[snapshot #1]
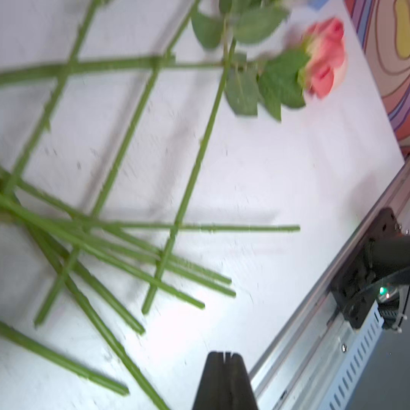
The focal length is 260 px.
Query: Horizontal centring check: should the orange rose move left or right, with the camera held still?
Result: Left.
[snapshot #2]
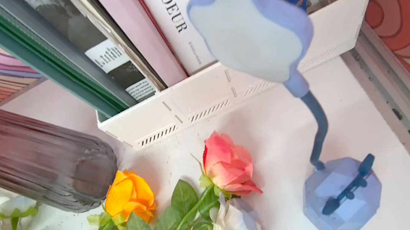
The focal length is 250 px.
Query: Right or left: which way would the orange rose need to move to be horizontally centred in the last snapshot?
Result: Right.
